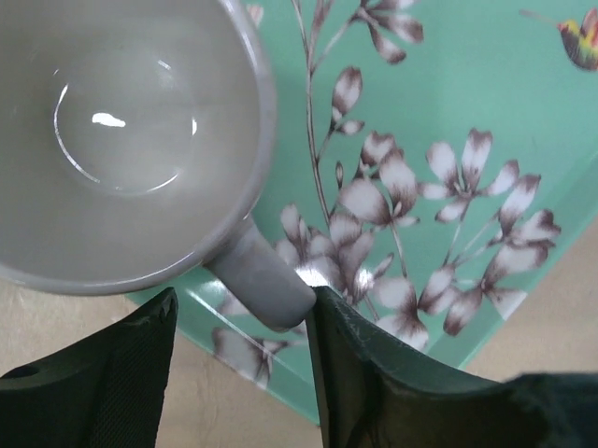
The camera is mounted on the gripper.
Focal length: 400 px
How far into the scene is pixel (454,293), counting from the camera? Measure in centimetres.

about 23 centimeters

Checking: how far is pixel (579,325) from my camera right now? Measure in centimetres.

about 27 centimeters

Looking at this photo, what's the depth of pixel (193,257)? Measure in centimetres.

about 10 centimeters

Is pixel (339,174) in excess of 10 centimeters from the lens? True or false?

true

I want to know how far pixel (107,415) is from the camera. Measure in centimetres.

about 8 centimeters

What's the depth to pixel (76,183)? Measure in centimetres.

about 13 centimeters

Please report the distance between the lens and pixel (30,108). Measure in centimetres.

about 12 centimeters

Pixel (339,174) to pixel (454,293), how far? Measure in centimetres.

about 10 centimeters

